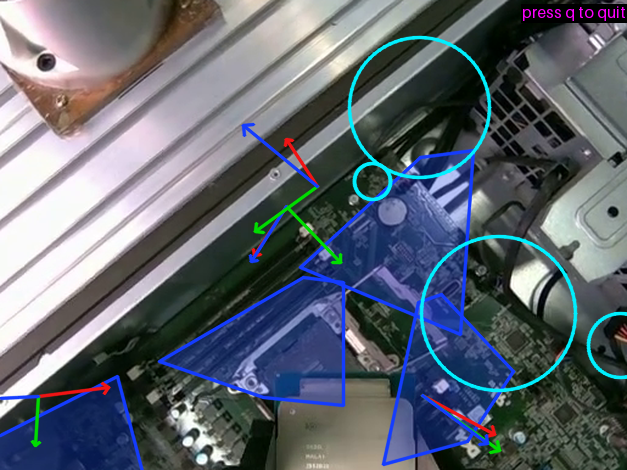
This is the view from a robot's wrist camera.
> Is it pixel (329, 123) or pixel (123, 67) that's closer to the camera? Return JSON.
{"answer": "pixel (329, 123)"}
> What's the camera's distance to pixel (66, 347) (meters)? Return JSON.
{"answer_m": 0.185}
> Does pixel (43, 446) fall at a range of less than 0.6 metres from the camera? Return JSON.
{"answer": true}
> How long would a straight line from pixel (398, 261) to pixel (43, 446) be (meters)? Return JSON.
{"answer_m": 0.245}
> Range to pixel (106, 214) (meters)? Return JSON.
{"answer_m": 0.367}
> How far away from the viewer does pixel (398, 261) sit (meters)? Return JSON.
{"answer_m": 0.335}
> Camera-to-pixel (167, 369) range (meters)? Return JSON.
{"answer_m": 0.327}
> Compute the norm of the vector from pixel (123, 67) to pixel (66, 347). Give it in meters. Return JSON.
{"answer_m": 0.247}
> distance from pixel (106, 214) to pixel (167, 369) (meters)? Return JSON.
{"answer_m": 0.128}
